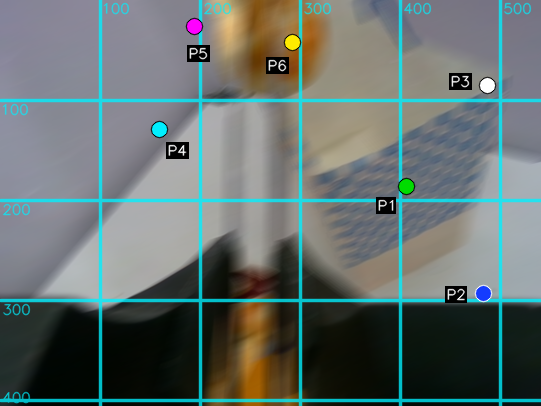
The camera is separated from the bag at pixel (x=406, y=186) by eleven inches.
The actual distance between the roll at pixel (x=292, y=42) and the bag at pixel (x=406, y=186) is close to seven inches.
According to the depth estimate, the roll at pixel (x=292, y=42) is seven inches from the camera.
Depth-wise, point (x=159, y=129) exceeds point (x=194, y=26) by six inches.
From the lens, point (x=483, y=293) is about sixteen inches away.
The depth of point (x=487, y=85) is ten inches.
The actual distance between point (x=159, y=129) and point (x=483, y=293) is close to thirty inches.
